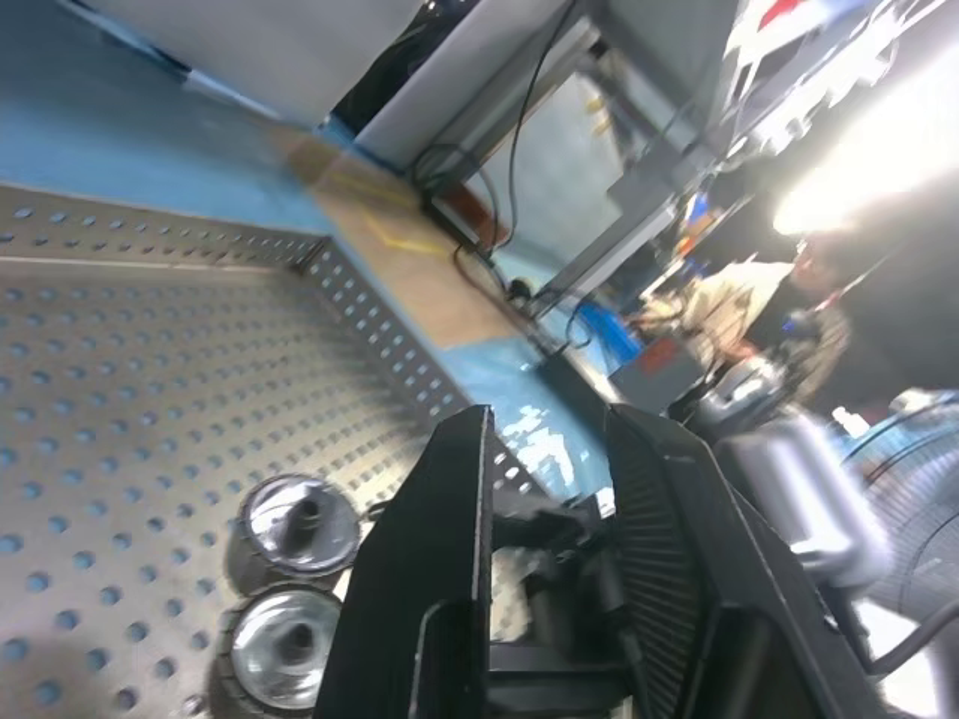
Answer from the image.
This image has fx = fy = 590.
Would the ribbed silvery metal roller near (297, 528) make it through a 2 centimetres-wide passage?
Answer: No.
